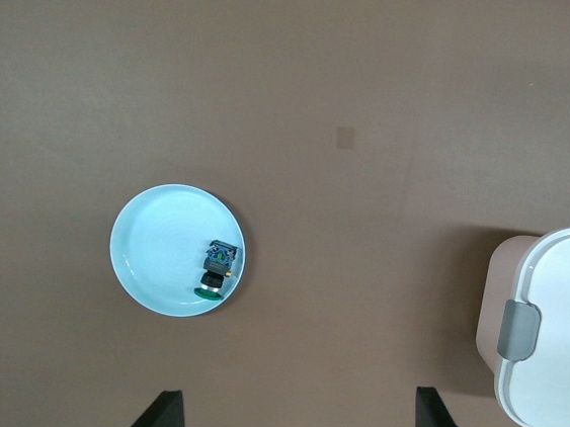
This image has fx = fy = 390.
(1) Quick one: depth of the blue plate located at x=165, y=230, in cm?
Solution: 54.9 centimeters
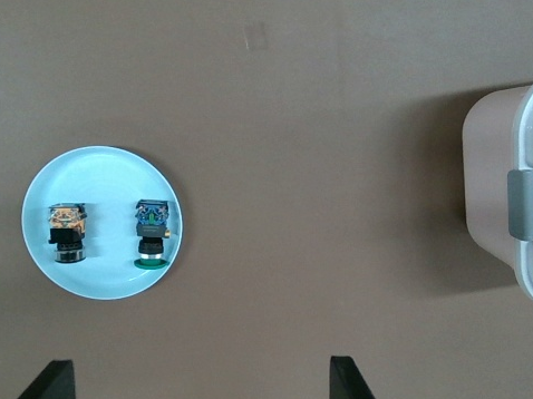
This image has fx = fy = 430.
(2) Quick one: depth of the blue plate located at x=108, y=178, in cm?
Solution: 50.8 centimeters
